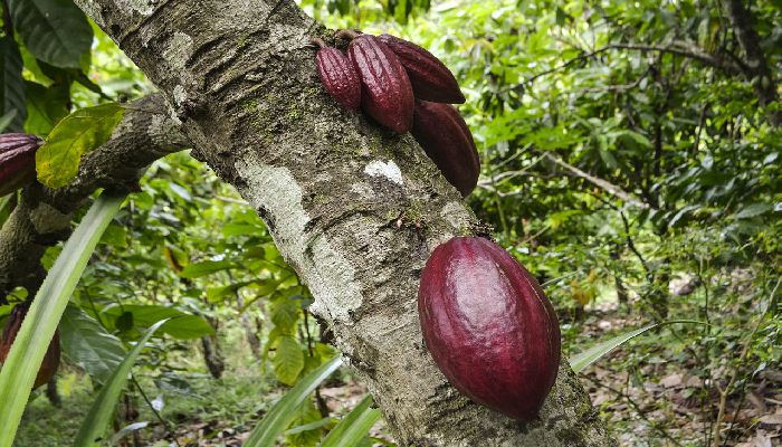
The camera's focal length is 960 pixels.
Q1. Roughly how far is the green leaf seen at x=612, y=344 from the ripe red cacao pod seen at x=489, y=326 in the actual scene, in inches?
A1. 11.1

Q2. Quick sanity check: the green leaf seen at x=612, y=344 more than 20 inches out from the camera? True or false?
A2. True.

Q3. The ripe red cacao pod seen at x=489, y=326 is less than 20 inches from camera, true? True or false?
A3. False.

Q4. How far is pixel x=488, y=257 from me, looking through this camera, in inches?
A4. 34.8

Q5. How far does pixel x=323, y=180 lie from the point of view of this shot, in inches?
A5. 36.6

